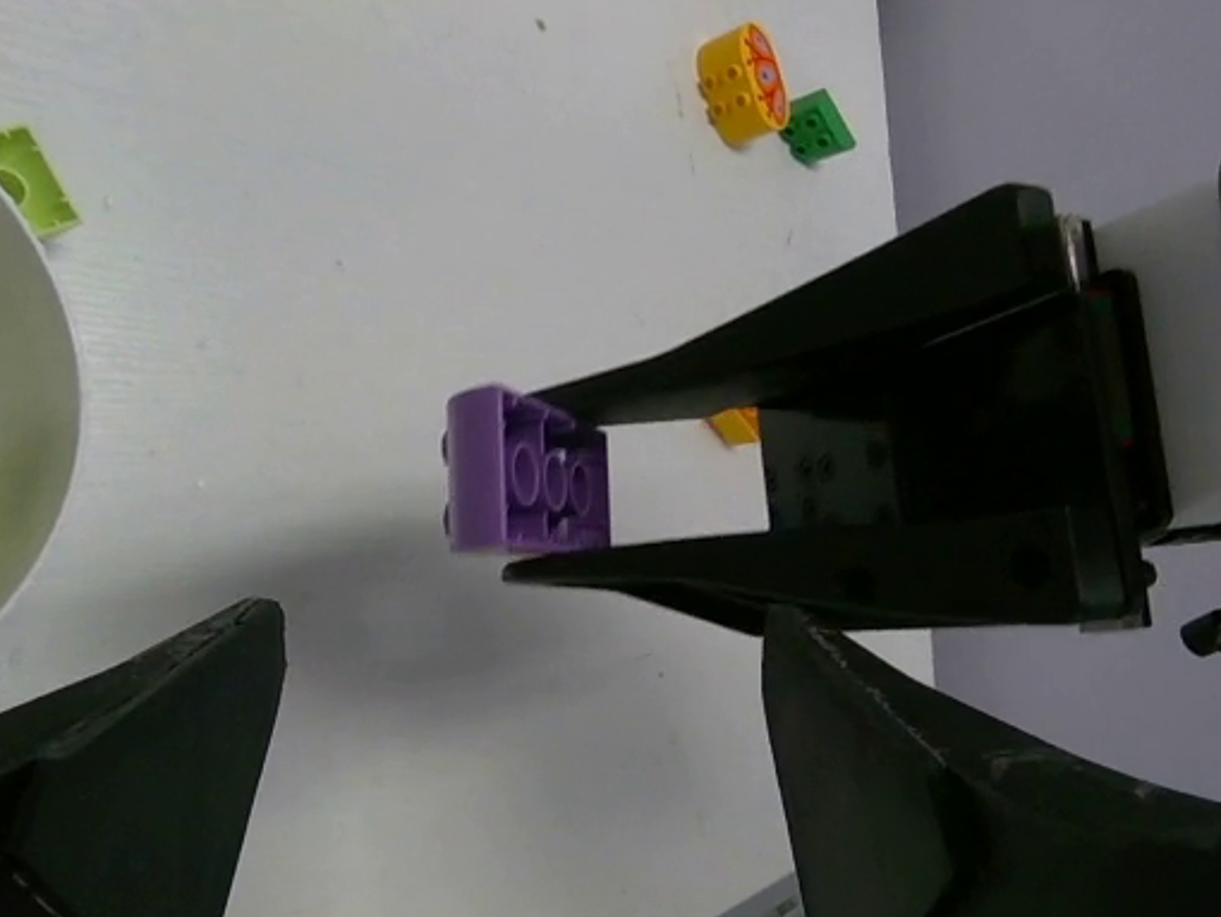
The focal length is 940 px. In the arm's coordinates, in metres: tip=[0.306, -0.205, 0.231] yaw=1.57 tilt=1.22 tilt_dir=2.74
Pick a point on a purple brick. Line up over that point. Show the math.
Purple brick: at (525, 463)
Going straight down, the gripper lands at: (52, 639)
Offset right in the picture ≈ 0.029 m
Offset up in the picture ≈ 0.034 m
Picture right, in the arm's axes = (cos(yaw), sin(yaw)) = (cos(1.57), sin(1.57)) = (0.001, 1.000)
Picture up, in the arm's axes = (-sin(yaw), cos(yaw)) = (-1.000, 0.001)
Move = offset right · picture right + offset up · picture up = 0.029 · (0.001, 1.000) + 0.034 · (-1.000, 0.001) = (-0.034, 0.029) m
Goal = tip + move = (0.306, -0.205) + (-0.034, 0.029) = (0.272, -0.176) m
Distance to move = √((-0.034)² + 0.029²) = 0.045 m
Lined up before moving (within 0.02 m)? 0.045 ≥ 0.02, so no
